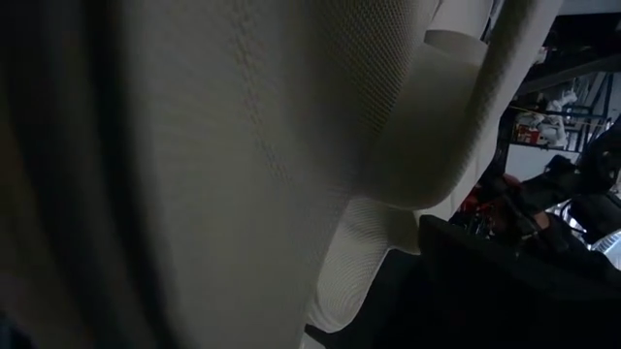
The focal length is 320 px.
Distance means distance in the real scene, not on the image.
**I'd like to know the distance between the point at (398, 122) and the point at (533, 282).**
Approx. 6.1 cm.

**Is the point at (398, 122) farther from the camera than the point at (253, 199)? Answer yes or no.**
Yes.

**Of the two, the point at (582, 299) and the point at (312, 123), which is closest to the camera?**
The point at (582, 299).

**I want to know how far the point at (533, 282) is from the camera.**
Approx. 6.1 cm.

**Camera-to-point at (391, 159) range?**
Approx. 10.7 cm.

